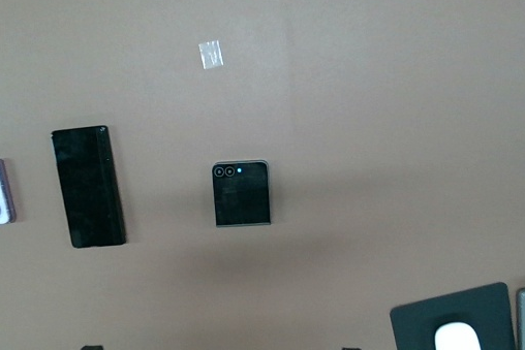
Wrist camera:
the small black phone at pixel (84, 154) depth (from camera) (centimeters): 51
the small black phone at pixel (84, 154) actual length (centimeters): 15
the small black phone at pixel (84, 154) est. width (centimeters): 7
